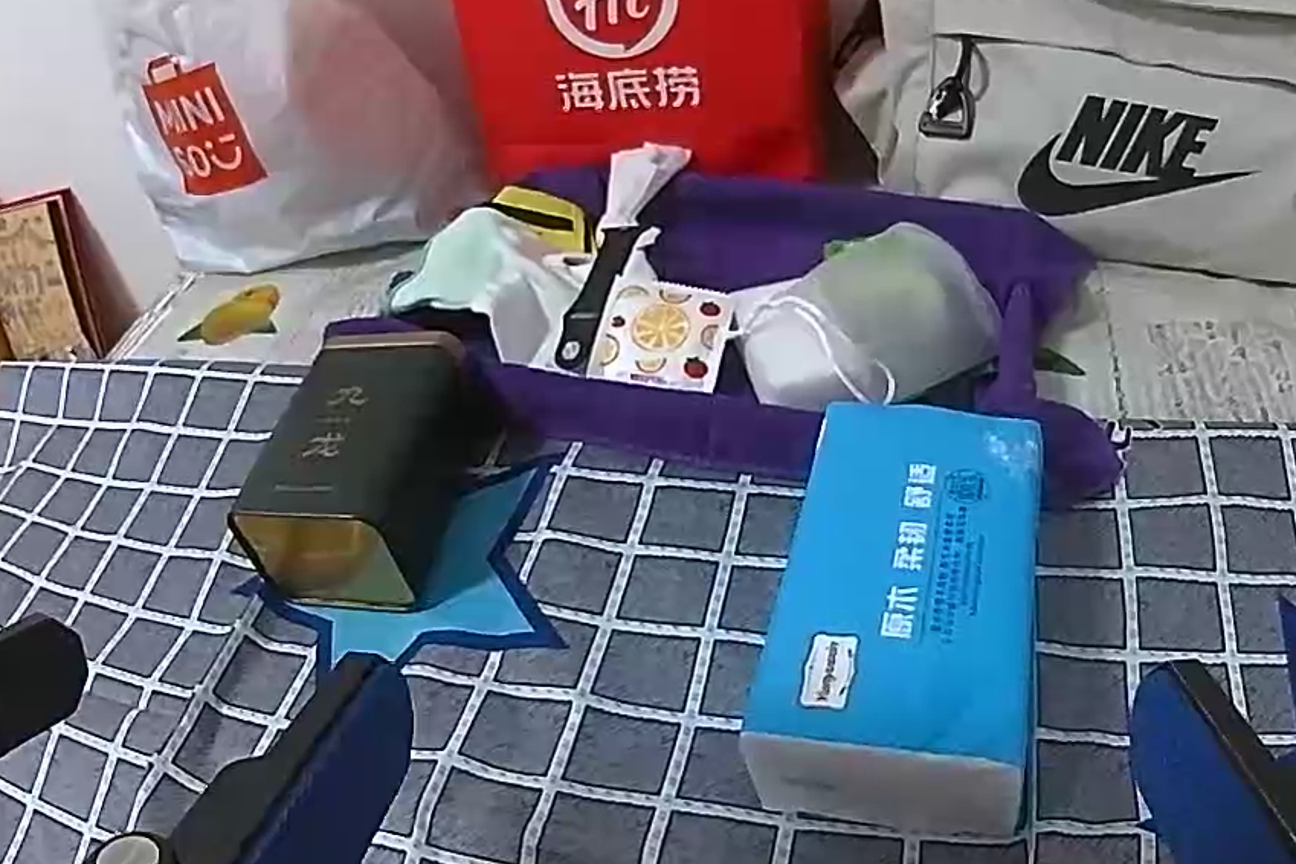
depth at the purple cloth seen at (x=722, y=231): 58.5 centimetres.
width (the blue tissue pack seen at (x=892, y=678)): 8.5 centimetres.
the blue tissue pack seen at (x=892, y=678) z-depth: 28.0 centimetres.
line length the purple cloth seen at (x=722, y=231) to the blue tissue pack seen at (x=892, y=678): 36.7 centimetres.
